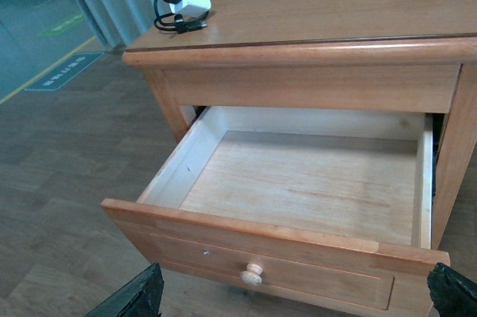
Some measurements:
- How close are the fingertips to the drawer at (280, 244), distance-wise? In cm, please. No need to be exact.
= 22
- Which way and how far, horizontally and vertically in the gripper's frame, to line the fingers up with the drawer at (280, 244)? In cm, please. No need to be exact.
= right 1, then down 13
